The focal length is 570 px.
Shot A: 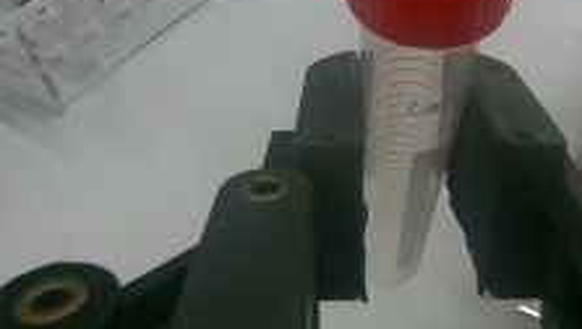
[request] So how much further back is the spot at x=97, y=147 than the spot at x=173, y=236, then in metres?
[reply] It's 0.043 m farther away.
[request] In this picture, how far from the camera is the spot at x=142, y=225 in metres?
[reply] Around 0.273 m.
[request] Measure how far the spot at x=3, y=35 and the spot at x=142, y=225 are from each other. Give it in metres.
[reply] Approximately 0.126 m.
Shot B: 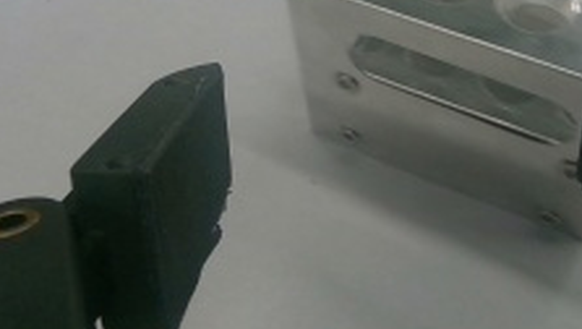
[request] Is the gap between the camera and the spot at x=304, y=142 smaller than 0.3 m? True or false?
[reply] true
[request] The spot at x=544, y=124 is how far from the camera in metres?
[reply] The camera is 0.146 m from the spot at x=544, y=124.
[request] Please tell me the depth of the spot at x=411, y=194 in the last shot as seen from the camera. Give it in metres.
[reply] Looks like 0.192 m.
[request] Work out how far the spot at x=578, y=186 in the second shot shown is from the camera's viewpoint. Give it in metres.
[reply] That's 0.153 m.
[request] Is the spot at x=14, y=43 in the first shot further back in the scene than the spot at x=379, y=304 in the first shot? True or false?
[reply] true
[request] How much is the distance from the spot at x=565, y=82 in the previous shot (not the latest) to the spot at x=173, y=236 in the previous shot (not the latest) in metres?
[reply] Best guess: 0.221 m.
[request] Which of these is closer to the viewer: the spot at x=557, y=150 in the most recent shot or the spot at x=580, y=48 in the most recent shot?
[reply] That's the spot at x=580, y=48 in the most recent shot.
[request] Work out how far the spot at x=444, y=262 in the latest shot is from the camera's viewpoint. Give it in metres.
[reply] 0.178 m from the camera.
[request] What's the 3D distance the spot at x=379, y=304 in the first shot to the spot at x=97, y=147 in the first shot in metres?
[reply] My estimate is 0.169 m.
